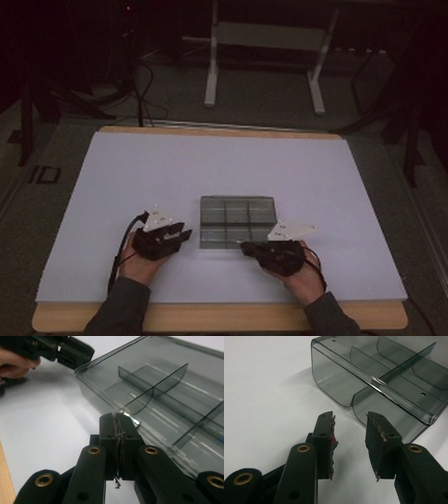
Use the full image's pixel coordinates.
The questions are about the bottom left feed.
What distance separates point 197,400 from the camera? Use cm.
18.4 cm

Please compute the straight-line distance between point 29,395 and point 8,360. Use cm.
6.0 cm

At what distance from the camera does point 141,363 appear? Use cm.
22.9 cm

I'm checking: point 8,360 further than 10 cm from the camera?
yes

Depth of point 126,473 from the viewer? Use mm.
80 mm

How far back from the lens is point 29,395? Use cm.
22.8 cm

